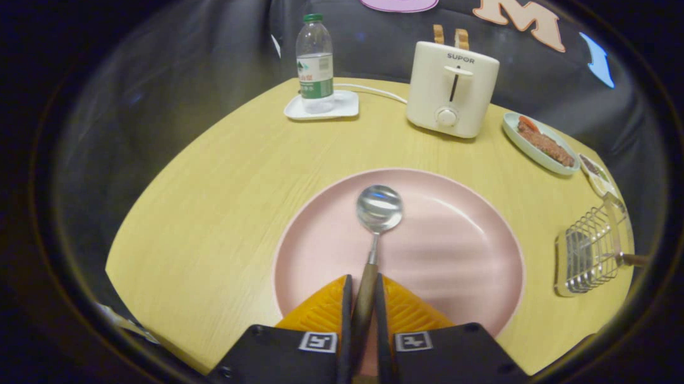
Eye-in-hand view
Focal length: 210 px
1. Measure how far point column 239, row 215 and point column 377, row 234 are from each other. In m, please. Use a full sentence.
The real-world distance between point column 239, row 215 and point column 377, row 234 is approximately 0.158 m.
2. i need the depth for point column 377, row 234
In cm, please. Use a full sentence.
From where the picture was taken, point column 377, row 234 is about 18.1 cm away.
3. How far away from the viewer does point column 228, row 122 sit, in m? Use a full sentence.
Point column 228, row 122 appears at a camera distance of 0.399 m.
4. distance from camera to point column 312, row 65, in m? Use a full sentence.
Point column 312, row 65 lies at roughly 0.284 m from the camera.
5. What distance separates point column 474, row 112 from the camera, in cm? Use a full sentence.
Looking through the camera, point column 474, row 112 is about 24.1 cm away.
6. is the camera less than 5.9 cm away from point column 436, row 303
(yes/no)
No.
